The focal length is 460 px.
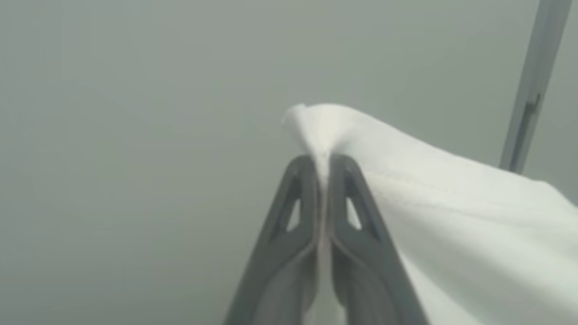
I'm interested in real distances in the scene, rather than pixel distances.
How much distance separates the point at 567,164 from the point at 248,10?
422 millimetres

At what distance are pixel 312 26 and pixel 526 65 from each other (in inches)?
9.14

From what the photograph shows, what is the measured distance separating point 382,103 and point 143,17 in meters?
0.197

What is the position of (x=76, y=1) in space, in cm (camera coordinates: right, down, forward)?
(-12.3, -9.4, 27.6)

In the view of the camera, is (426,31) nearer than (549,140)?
Yes

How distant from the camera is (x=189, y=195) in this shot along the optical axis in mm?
364

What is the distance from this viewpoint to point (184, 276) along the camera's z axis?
0.406m

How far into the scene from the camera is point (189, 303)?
434mm

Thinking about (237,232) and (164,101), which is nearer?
(164,101)

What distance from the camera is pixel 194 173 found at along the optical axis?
357mm

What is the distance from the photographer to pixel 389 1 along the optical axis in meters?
0.346

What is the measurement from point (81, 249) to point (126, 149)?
0.088 meters

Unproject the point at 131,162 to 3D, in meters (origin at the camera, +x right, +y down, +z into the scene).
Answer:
(-0.109, 0.000, 0.335)

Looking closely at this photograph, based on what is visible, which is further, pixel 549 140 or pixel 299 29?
pixel 549 140

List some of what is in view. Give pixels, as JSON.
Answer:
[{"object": "garment", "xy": [542, 286]}]

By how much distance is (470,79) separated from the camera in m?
0.411

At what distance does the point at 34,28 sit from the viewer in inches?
10.87

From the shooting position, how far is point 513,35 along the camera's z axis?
405 mm
